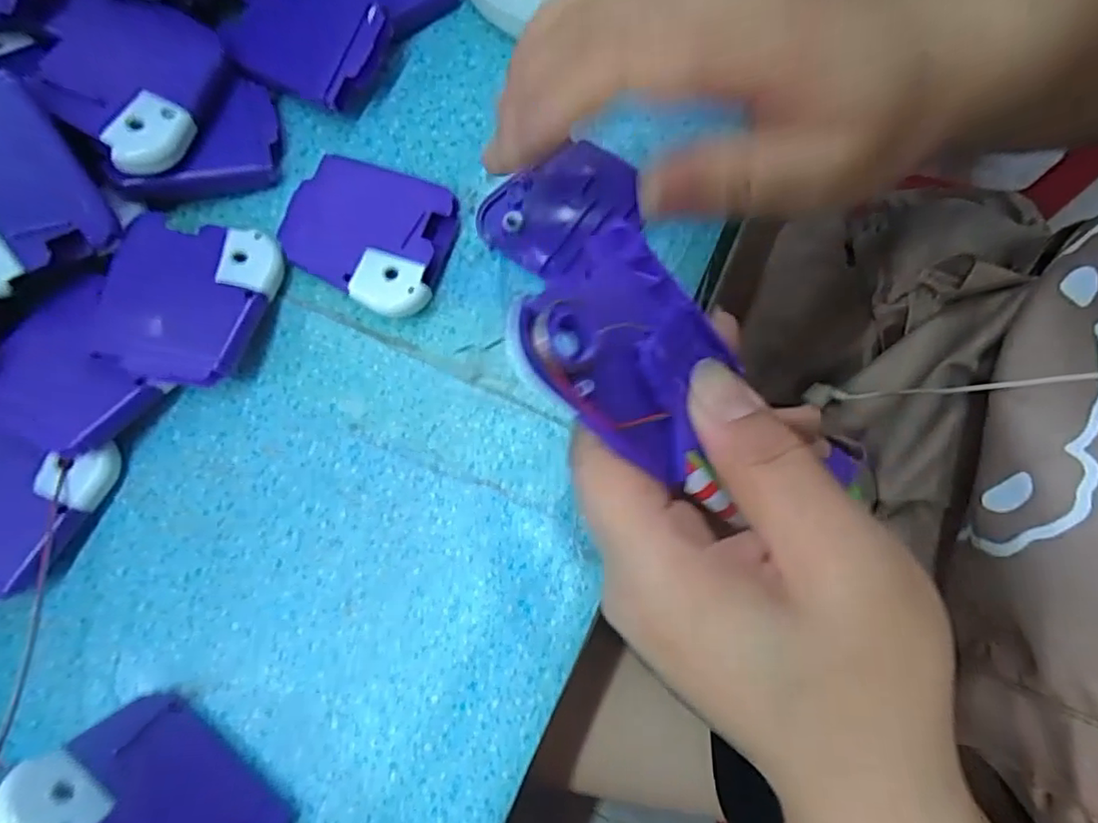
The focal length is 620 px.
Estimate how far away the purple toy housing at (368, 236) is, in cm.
23.3
